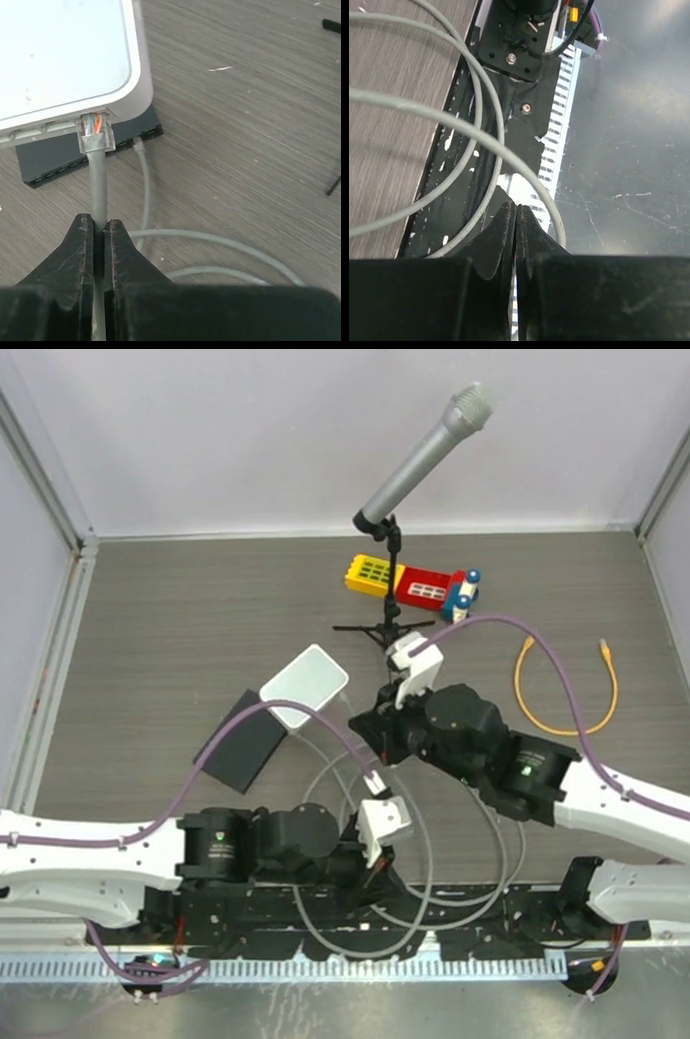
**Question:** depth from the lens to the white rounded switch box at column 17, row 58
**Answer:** 12.5 cm

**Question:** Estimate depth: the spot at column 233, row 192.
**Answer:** 35.8 cm

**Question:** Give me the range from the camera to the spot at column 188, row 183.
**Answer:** 36.7 cm

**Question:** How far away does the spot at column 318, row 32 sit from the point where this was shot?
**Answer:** 41.1 cm

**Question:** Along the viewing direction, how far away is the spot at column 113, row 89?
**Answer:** 11.8 cm

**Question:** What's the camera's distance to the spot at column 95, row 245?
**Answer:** 11.4 cm

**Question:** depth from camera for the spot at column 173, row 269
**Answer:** 33.9 cm

